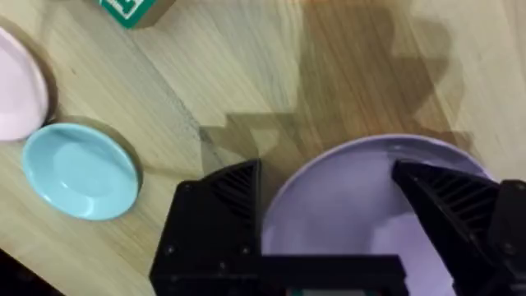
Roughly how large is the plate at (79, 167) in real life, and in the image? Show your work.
Real size ≈ 8.3 cm
Edges: (26, 143), (135, 198)
Size in the image = sqrt((135 - 26)^2 + (198 - 143)^2) = 122 px
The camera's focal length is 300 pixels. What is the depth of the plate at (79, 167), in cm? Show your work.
Depth = focal length * real size / size in the image = 300 * 8.3 / 122 = 20.4 cm
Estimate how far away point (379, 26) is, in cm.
17.5
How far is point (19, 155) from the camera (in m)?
0.222
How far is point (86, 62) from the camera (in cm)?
19.3
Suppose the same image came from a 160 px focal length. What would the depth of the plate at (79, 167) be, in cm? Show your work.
Depth = focal length * real size / size in the image = 160 * 8.3 / 122 = 10.9 cm
